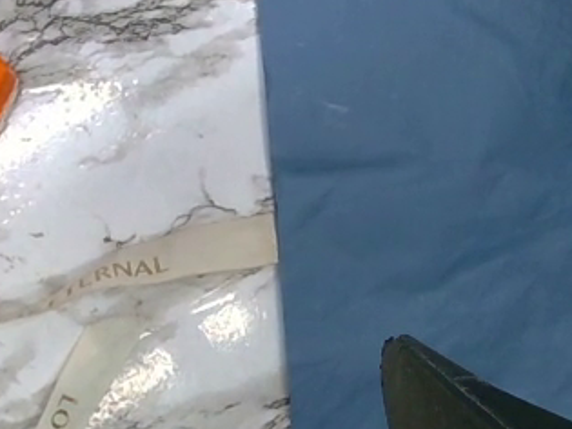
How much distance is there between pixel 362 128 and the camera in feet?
1.186

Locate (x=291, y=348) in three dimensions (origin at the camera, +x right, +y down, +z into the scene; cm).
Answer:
(0.2, 6.9, 36.3)

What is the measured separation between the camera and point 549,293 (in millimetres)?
395

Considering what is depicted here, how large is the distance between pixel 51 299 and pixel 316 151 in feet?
0.485

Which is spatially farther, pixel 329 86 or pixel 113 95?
pixel 329 86

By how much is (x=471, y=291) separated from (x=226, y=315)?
0.131 meters

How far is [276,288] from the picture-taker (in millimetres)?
360

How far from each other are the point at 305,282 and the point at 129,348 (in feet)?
0.309

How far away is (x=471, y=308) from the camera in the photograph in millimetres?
386

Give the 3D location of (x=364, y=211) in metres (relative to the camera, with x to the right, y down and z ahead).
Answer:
(0.038, -0.001, 0.366)

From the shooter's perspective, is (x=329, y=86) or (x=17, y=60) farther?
(x=329, y=86)

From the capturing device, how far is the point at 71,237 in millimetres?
333

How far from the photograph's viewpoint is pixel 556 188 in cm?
38.9

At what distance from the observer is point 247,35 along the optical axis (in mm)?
344

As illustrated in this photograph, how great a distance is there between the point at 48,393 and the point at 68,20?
0.179 m

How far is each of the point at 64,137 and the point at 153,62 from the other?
5.5 centimetres

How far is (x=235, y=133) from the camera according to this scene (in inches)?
13.66

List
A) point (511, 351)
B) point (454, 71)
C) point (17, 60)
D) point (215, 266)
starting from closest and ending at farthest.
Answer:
point (17, 60), point (215, 266), point (454, 71), point (511, 351)

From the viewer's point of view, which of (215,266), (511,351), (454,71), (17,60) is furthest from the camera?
(511,351)

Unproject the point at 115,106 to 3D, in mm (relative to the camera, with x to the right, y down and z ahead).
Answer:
(-81, -51, 332)

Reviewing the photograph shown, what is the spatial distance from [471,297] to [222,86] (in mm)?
170

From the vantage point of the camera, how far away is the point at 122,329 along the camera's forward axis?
0.343m
